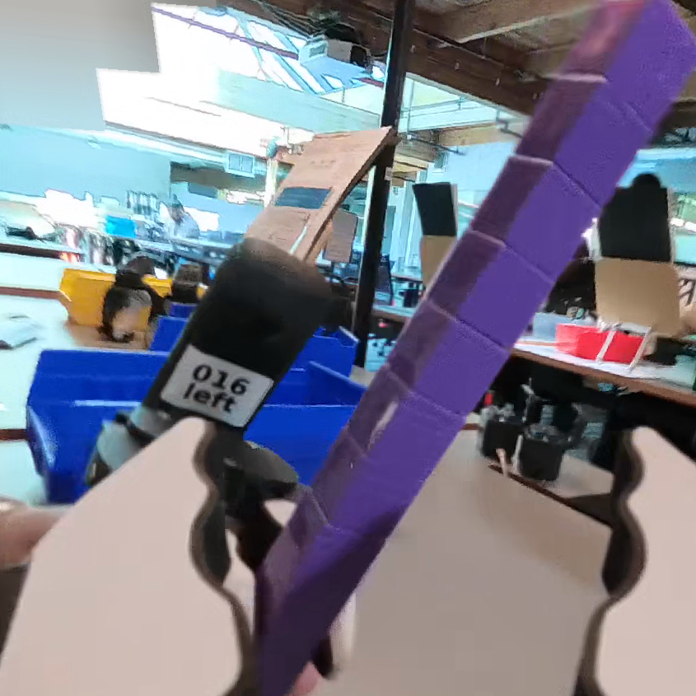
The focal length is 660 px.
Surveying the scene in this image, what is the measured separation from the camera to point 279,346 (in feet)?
0.95

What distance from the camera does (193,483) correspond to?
10.6 centimetres

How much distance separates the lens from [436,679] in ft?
1.17

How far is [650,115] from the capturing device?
0.15 meters

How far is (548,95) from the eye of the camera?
0.519 feet

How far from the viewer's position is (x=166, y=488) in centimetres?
10.5

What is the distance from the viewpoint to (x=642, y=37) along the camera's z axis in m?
0.14
